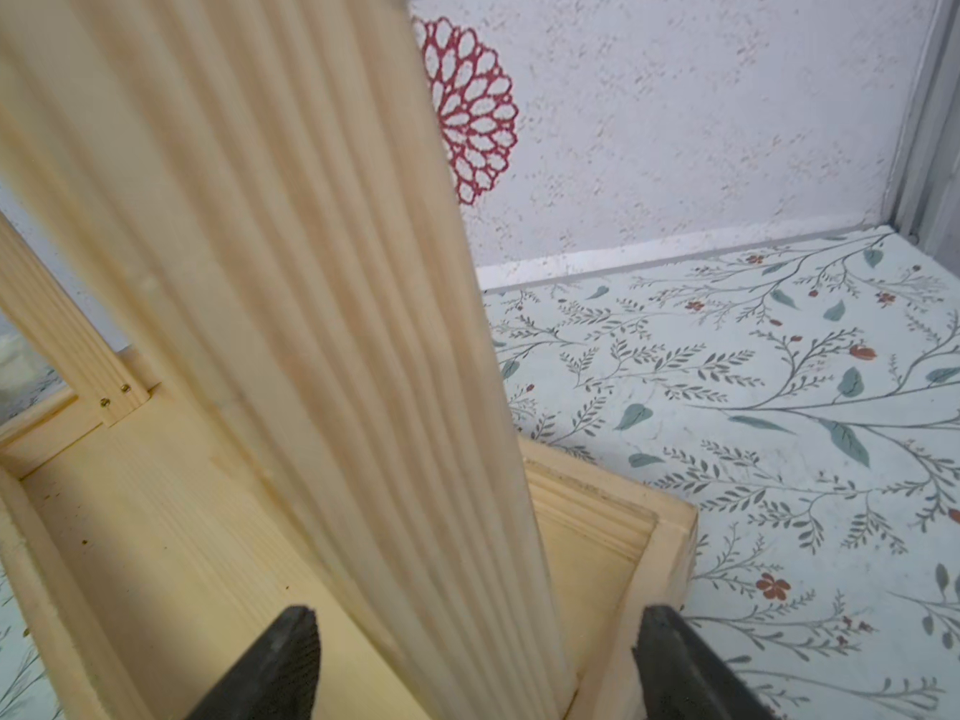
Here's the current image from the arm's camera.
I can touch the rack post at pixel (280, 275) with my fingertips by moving 2.3 cm left, 7.1 cm up and 0.9 cm back.
